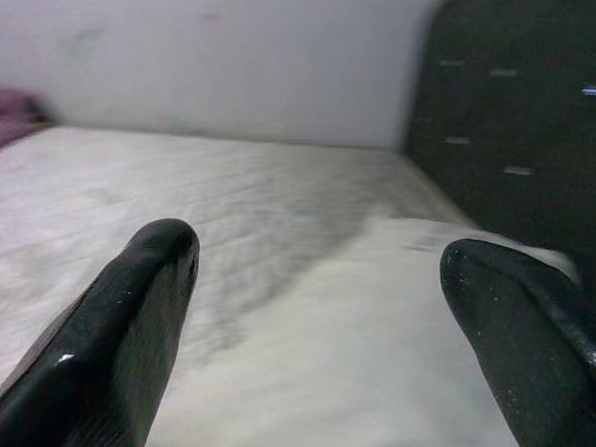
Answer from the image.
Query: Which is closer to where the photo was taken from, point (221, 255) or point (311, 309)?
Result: point (311, 309)
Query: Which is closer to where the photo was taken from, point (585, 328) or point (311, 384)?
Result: point (585, 328)
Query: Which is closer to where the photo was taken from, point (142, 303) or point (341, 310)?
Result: point (142, 303)
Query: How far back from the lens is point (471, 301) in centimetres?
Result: 9.0
